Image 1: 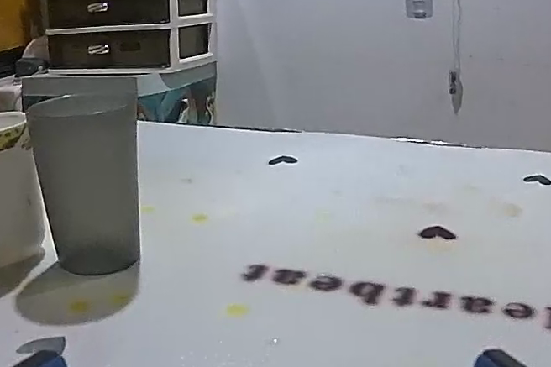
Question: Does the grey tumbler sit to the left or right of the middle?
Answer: left

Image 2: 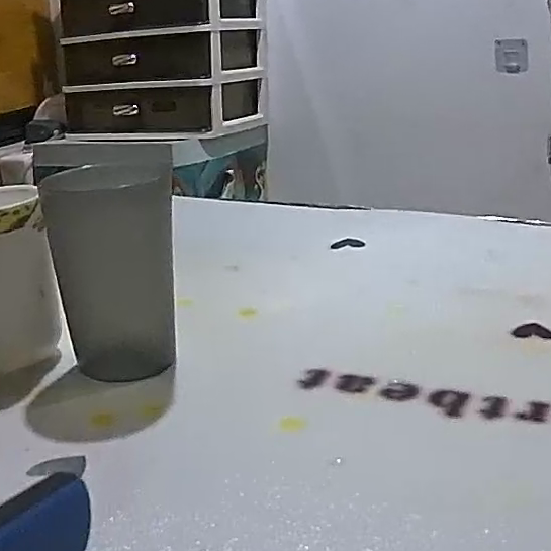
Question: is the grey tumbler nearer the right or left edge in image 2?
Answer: left

